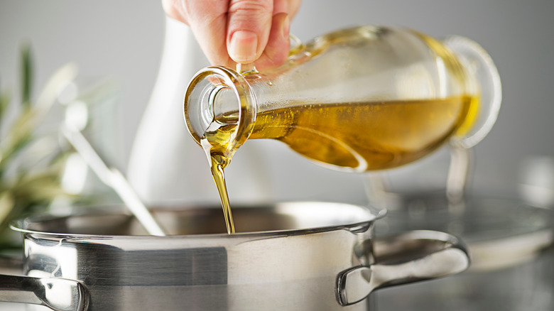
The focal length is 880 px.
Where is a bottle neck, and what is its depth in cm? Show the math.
Location: (220, 106)
Edge pixels: (201, 69), (241, 145)
Size in the image = sqrt((241 - 201)^2 + (145 - 69)^2) = 86 px
Physical size: about 4.0 cm
Distance = focal length * physical size / size in the image = 880 * 4.0 / 86 = 40.9 cm
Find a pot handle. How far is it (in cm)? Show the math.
Location: (403, 263)
Edge pixels: (337, 285), (462, 243)
Size in the image = sqrt((462 - 337)^2 + (285 - 243)^2) = 132 px
Physical size: about 6.5 cm
Distance = focal length * physical size / size in the image = 880 * 6.5 / 132 = 43.3 cm
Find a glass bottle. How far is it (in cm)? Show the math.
Location: (352, 100)
Edge pixels: (184, 111), (499, 87)
Size in the image = sqrt((499 - 184)^2 + (111 - 87)^2) = 316 px
Physical size: about 17.8 cm
Distance = focal length * physical size / size in the image = 880 * 17.8 / 316 = 49.6 cm
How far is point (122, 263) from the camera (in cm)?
37.6
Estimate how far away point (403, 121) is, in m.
0.51
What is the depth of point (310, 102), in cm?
45.4
